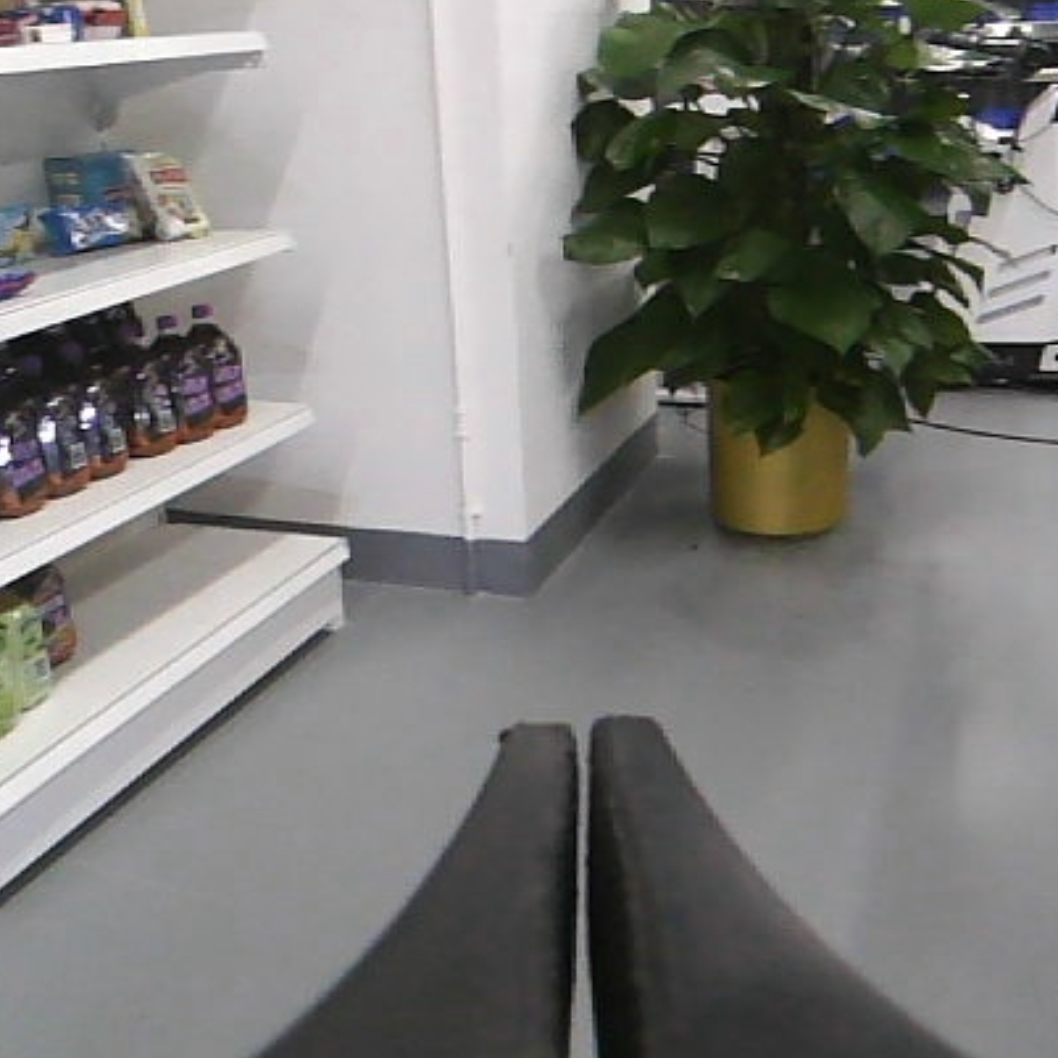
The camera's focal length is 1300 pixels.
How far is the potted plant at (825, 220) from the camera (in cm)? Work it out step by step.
Actual size ≈ 73.3 cm
Opposite edges: (581, 199), (966, 233)
Size in pixels = √((966 − 581)² + (233 − 199)²) = 386 px
Distance = focal length × actual size ÷ size in pixels = 1300 × 73.3 ÷ 386 = 246.9 cm
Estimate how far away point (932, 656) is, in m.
2.177
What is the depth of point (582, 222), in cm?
250.8
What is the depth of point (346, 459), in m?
2.530
